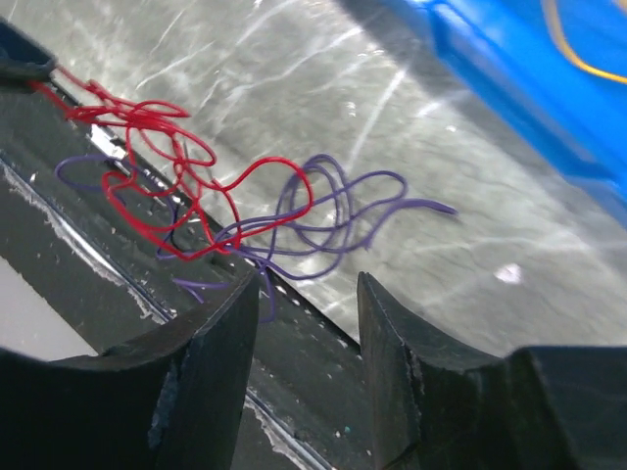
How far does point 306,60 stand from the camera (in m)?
0.183

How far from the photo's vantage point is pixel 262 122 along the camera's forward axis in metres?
0.193

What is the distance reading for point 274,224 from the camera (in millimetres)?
197

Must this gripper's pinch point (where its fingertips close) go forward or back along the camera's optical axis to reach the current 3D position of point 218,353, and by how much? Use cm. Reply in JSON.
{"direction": "back", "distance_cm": 5.6}

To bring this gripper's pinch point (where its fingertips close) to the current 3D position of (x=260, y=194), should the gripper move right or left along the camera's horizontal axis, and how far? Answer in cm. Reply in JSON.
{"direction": "left", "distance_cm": 2.7}

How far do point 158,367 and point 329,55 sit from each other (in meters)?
0.161

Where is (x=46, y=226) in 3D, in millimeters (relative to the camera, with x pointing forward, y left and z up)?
(239, 173, 4)

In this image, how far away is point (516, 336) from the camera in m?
0.170

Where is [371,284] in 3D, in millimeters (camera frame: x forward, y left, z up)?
(128, -17, -17)

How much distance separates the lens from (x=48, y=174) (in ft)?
0.779

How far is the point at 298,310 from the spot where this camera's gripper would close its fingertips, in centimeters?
5.5

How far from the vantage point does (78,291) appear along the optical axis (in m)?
0.237

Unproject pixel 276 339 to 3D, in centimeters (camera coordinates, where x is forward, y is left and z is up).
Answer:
(20.4, 2.4, -5.6)

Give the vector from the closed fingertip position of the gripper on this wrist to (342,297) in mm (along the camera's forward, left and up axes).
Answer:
(42, -15, -13)

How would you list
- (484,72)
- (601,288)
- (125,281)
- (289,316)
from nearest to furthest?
1. (484,72)
2. (601,288)
3. (289,316)
4. (125,281)

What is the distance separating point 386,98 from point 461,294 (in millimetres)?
96

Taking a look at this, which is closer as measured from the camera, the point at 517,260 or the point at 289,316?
the point at 517,260

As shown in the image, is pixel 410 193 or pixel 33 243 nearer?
pixel 410 193

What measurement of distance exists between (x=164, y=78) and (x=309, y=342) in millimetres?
162

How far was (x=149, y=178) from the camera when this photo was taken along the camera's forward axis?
21.6 cm

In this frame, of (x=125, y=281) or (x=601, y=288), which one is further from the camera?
(x=125, y=281)

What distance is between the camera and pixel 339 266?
190 mm

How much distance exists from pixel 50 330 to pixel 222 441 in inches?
8.49

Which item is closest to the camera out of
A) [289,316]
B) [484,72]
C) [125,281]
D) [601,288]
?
[484,72]

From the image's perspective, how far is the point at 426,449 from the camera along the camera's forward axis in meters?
0.061

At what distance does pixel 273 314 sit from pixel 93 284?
119 millimetres

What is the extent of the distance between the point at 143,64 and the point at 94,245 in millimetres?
110
